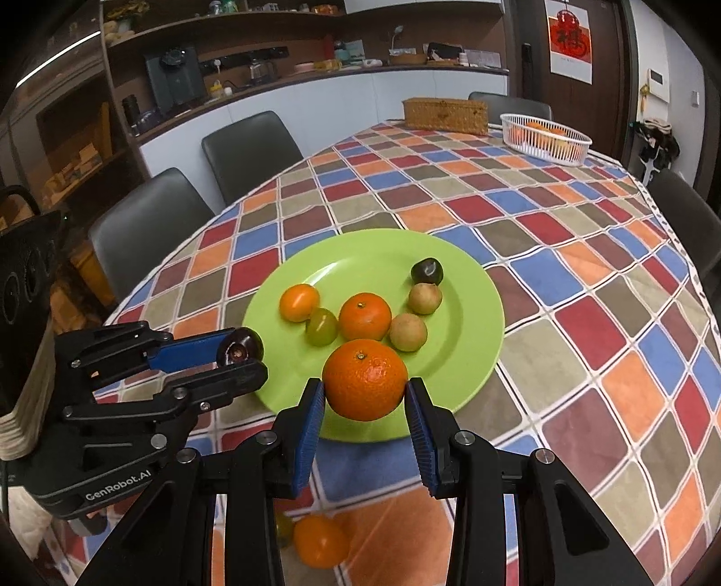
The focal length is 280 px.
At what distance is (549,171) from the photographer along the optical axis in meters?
0.437

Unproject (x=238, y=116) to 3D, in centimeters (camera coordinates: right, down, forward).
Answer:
(-49.8, -76.5, 81.2)

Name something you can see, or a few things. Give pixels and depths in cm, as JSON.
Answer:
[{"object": "white counter", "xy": [315, 97], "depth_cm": 108.2}]

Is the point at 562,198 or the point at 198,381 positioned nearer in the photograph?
the point at 198,381

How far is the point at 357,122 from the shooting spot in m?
1.433

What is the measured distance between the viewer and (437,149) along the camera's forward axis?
540mm

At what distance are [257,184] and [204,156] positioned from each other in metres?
0.240

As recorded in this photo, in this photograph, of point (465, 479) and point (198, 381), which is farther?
point (198, 381)

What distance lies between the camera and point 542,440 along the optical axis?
0.481 feet

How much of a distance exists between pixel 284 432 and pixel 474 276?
20.6 centimetres

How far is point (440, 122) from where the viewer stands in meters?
0.652

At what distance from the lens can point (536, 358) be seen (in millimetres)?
189

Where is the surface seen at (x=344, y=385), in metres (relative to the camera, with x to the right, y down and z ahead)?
(-0.008, 0.031, 0.111)

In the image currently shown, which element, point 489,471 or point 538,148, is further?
point 538,148

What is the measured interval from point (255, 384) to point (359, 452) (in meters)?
0.082

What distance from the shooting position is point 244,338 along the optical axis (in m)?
0.151

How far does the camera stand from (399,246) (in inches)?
10.93

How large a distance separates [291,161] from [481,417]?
44.06 inches
